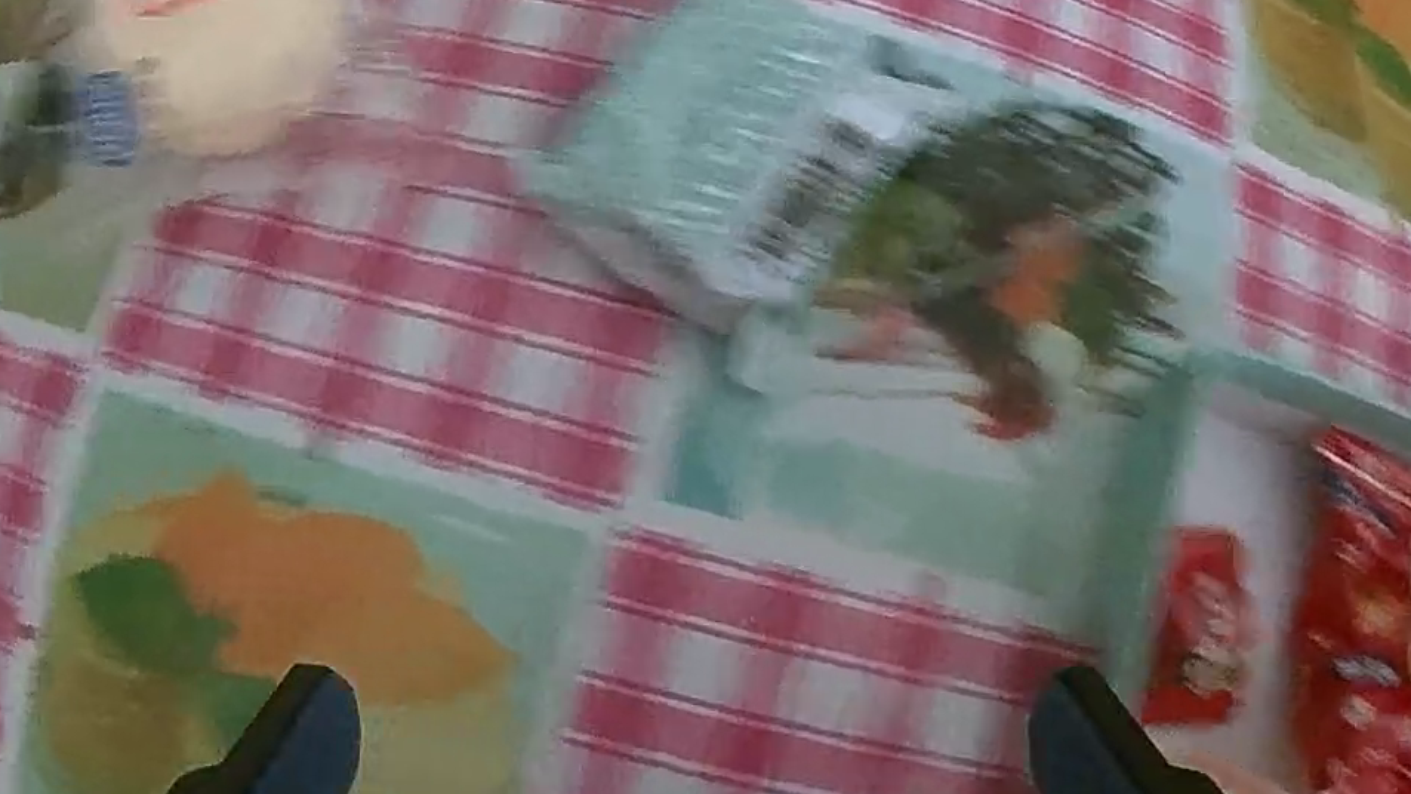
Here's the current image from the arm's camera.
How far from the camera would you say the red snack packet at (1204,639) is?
15.5 cm.

